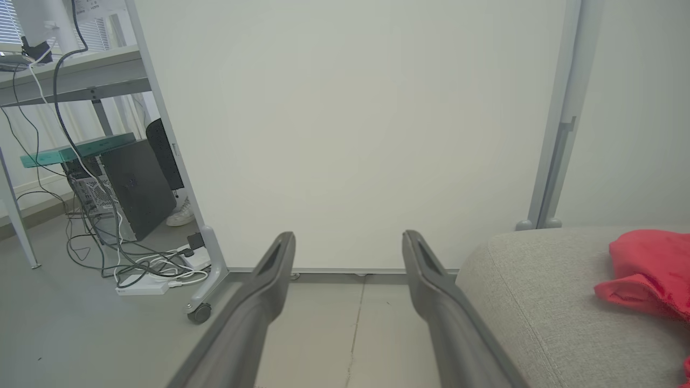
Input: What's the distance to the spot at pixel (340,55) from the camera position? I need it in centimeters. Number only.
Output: 60.9
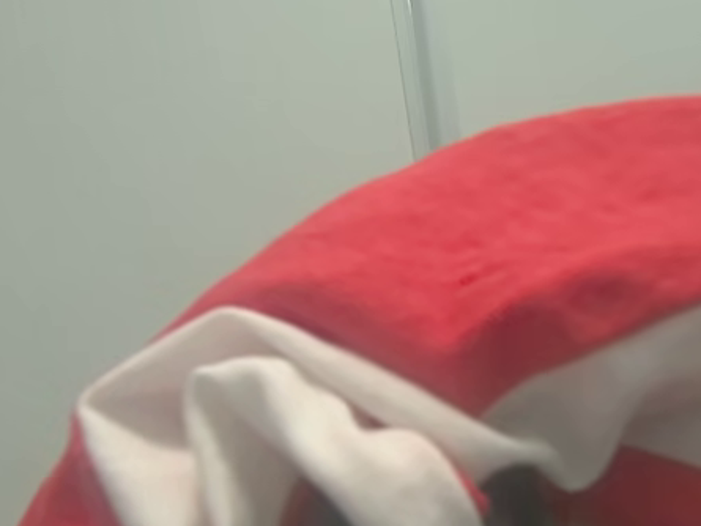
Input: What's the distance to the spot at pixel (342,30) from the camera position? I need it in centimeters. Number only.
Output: 83.9
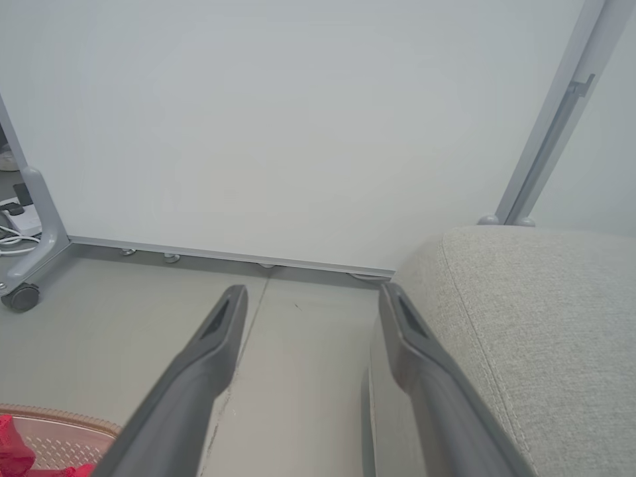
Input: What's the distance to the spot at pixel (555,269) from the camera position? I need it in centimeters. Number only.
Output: 30.2
